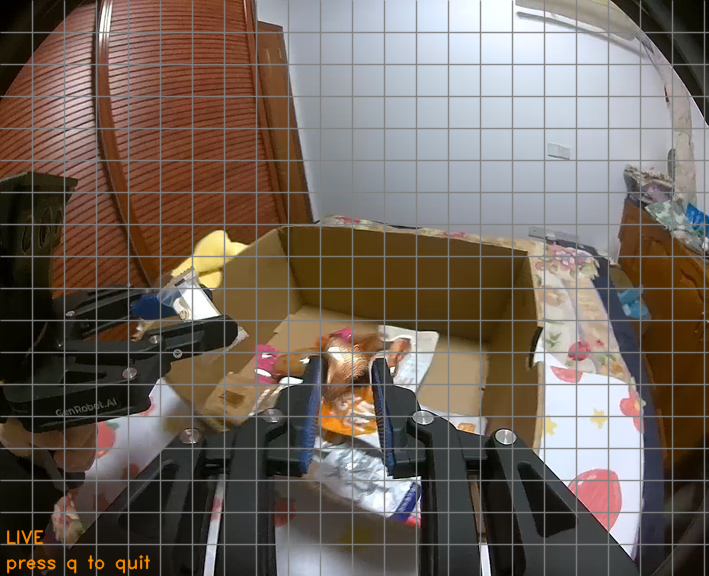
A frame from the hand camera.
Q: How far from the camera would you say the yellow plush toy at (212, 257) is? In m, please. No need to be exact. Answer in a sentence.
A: Along the camera's viewing axis, the yellow plush toy at (212, 257) is 0.67 meters out.
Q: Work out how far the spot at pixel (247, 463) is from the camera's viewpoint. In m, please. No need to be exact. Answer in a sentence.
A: The scene depth at the spot at pixel (247, 463) is 0.06 meters.
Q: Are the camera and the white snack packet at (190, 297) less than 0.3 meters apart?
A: yep
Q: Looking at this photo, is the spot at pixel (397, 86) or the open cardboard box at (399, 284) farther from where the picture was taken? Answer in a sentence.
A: Ranking the spot at pixel (397, 86) and the open cardboard box at (399, 284) by depth, the farther comes out as the spot at pixel (397, 86).
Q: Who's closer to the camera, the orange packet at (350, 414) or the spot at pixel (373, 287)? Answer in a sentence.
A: Comparing the orange packet at (350, 414) and the spot at pixel (373, 287), the smaller distance from the camera belongs to the orange packet at (350, 414).
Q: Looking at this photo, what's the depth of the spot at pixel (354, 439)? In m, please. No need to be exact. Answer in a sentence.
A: Seen from the camera, the spot at pixel (354, 439) lies at a depth of 0.20 meters.
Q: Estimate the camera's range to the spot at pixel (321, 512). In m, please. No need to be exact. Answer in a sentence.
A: From the lens, the spot at pixel (321, 512) is about 0.17 meters away.
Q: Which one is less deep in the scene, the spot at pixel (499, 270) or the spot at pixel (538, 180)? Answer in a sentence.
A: The nearer to the camera, of the spot at pixel (499, 270) and the spot at pixel (538, 180), is the spot at pixel (499, 270).
